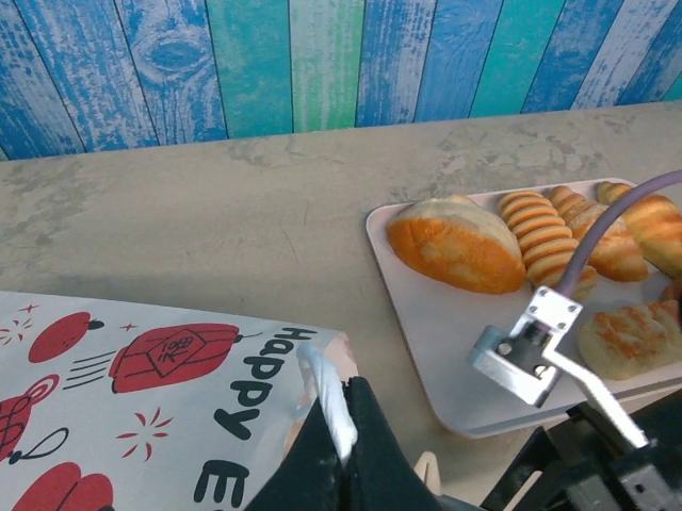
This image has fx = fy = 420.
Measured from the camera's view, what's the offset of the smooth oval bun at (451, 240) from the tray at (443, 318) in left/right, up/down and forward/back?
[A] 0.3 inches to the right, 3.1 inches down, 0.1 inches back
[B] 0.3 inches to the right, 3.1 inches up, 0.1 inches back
B

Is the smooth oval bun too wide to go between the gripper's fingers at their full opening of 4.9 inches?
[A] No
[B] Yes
A

